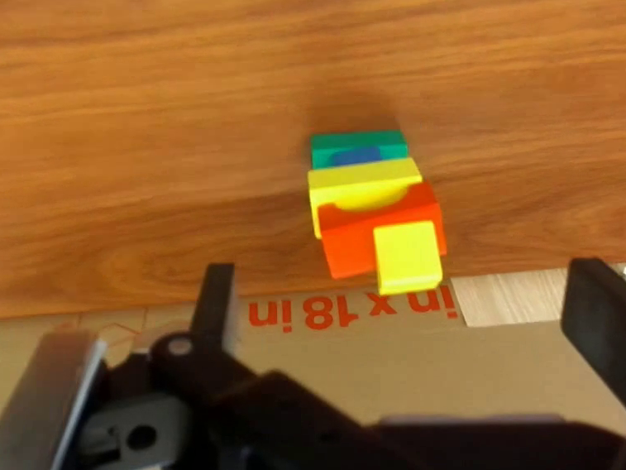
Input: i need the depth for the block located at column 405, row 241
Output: 31.4 cm
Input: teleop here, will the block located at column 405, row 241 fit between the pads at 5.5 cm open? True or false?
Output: true
